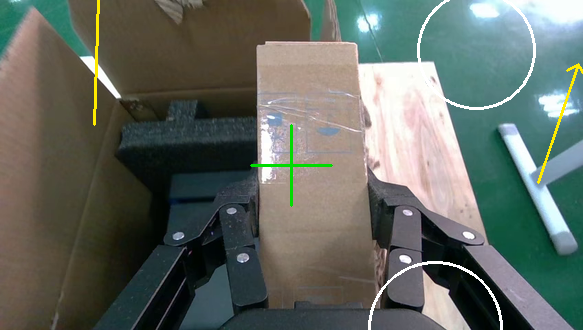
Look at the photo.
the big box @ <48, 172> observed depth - 30.4 centimetres
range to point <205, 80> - 42.6 centimetres
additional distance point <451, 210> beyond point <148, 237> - 49.4 centimetres
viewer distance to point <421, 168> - 104.0 centimetres
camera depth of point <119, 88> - 42.3 centimetres
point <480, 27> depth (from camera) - 149.9 centimetres
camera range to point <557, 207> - 108.4 centimetres
